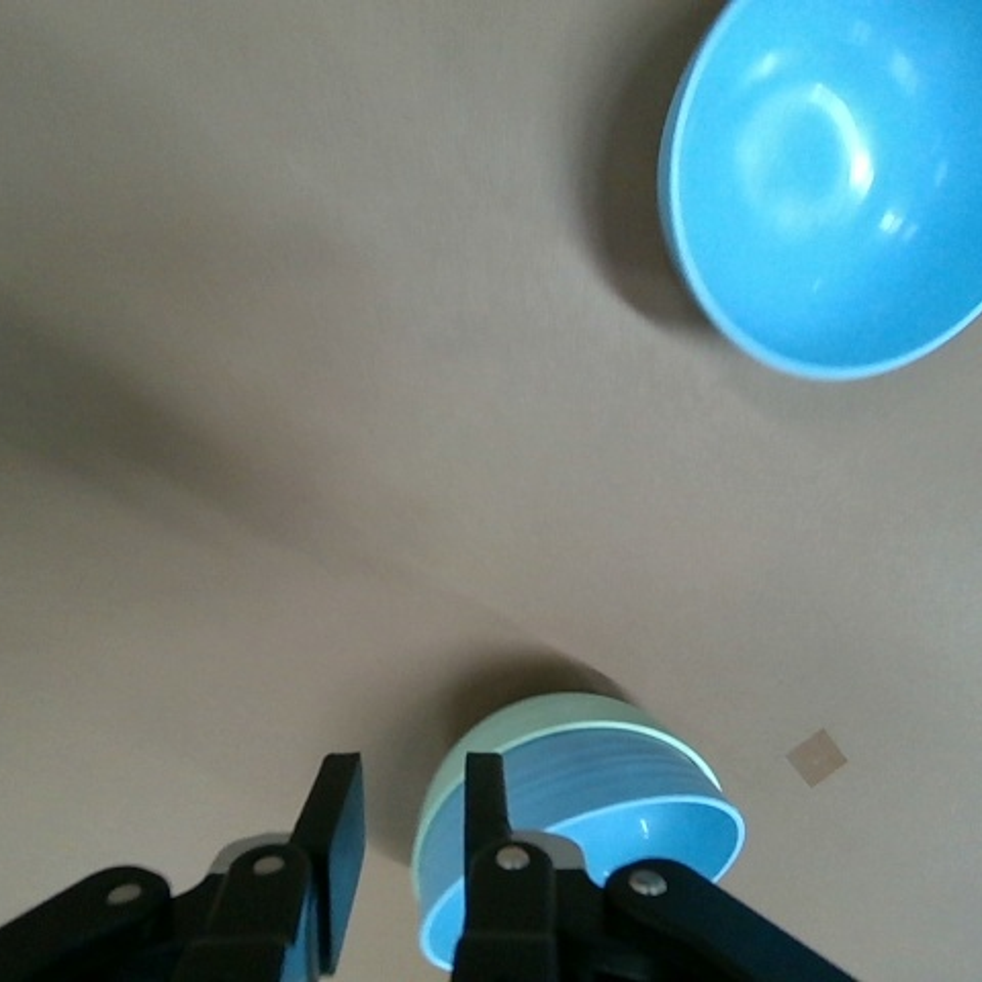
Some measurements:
Is the gripper currently to the right of the blue bowl located at (612, 831), so that it must move left? no
tool tip to the green bowl located at (551, 723), distance please
(Unit: centimeters) Digits only. 15.3
How far does the hand need to go straight ahead to be even with the blue bowl located at (612, 831) in centimeters? Digits only. 16.7
If I want the jaws centered on the blue bowl located at (612, 831) vertically in the wrist view, how far up or down do I go in centimeters? Digits only. Count down as positive. 9.5
